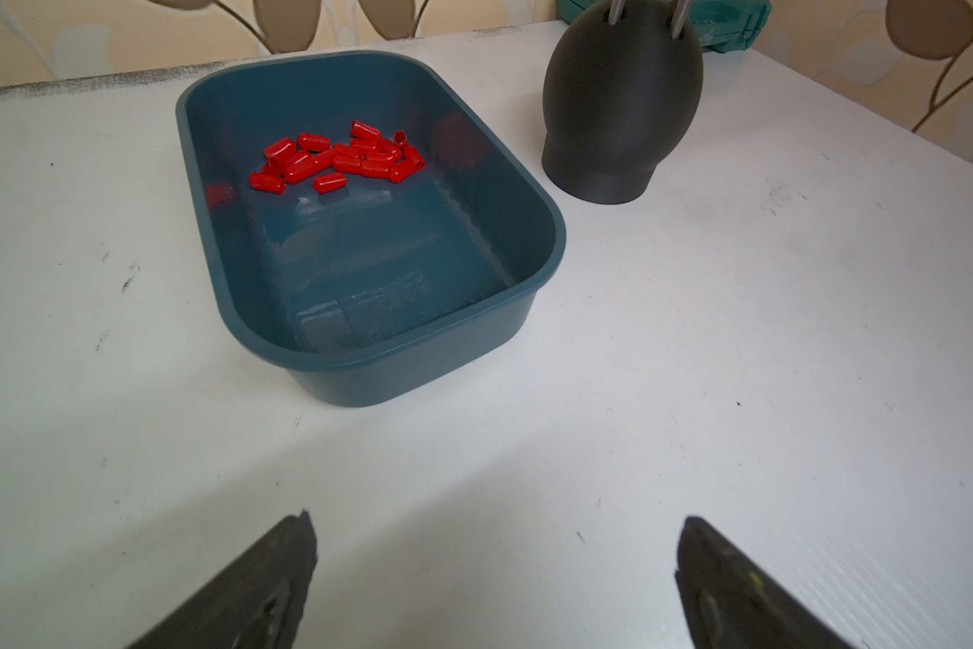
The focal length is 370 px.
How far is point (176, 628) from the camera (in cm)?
6.0
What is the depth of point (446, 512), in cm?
17.6
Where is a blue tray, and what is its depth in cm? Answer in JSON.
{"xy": [375, 282], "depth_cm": 24.4}
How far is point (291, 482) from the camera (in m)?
0.176
